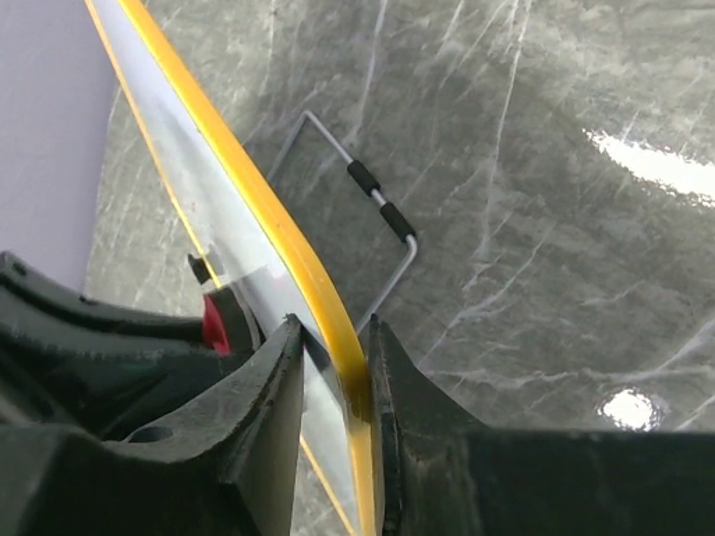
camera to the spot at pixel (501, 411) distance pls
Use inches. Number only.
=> 11.3
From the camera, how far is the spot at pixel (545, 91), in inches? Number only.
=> 10.5
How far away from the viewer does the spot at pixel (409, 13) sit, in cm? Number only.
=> 33.1
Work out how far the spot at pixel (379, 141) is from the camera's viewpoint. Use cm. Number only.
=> 35.0
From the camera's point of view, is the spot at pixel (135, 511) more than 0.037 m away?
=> yes
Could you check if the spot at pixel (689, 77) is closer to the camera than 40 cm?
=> yes
